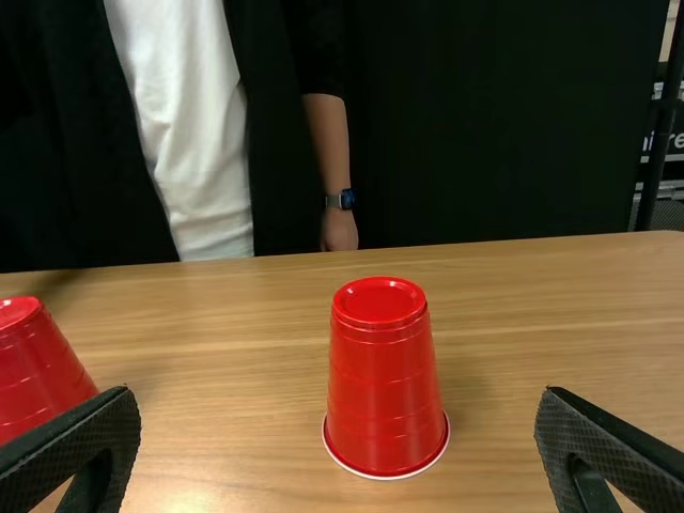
**Between the point at (665, 401) and the point at (199, 169), what's closest to the camera? Tell me briefly.**
The point at (665, 401), by the look of it.

**Between the point at (432, 179) and the point at (424, 273), what's closest to the camera? Tell me briefly.**
The point at (424, 273), by the look of it.

**Between the point at (129, 461) and the point at (502, 485), what's closest to the camera? Tell me briefly.**
The point at (129, 461), by the look of it.

**How far is the point at (620, 248) from me, looking through this camera? Report lengths in inches. Tell me briefly.**
22.0in, roughly.

**Any idea how far the point at (432, 179) is from the point at (620, 248)? Report lengths in inches. Tell me briefly.**
Best guess: 10.9in.

